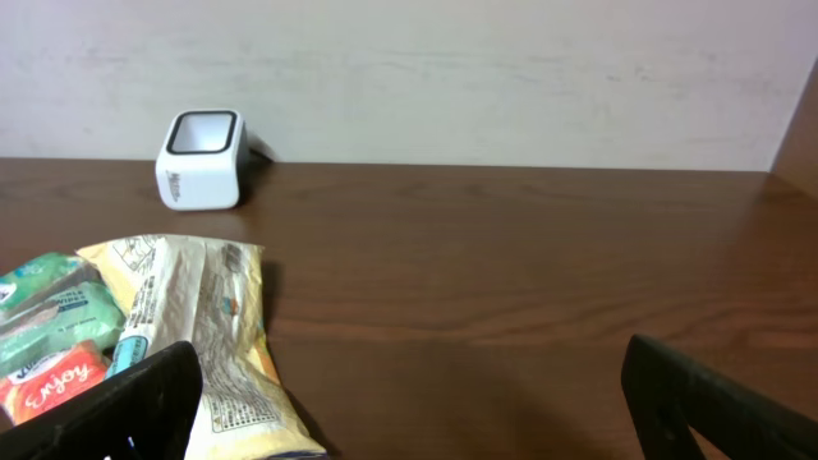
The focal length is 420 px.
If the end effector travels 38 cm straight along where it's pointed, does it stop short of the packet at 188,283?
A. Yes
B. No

B

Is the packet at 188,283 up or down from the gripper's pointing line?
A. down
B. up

A

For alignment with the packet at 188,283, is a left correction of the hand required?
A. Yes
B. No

A

